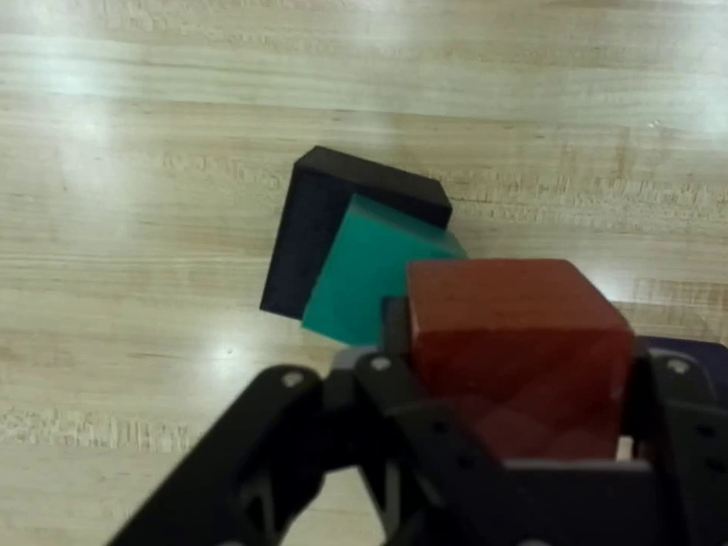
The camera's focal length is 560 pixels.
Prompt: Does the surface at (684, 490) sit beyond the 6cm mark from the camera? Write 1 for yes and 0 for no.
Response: 1

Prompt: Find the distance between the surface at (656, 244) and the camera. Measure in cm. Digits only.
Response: 28.7

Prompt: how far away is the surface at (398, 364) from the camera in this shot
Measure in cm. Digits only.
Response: 12.3

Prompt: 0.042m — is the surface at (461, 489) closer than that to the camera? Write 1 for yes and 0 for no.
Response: 0

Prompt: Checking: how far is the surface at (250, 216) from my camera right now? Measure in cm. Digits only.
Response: 30.0

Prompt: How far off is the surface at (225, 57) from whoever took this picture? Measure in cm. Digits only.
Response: 27.5

